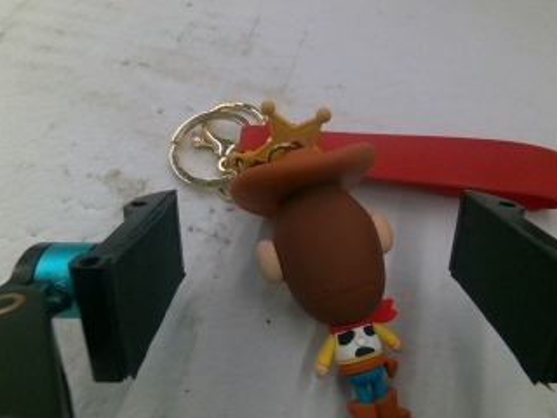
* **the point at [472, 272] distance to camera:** 8.9 centimeters
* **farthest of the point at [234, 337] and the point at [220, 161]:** The point at [220, 161]
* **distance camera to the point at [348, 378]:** 8.8 centimeters
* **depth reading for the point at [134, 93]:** 14.5 centimeters
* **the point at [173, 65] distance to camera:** 15.4 centimeters
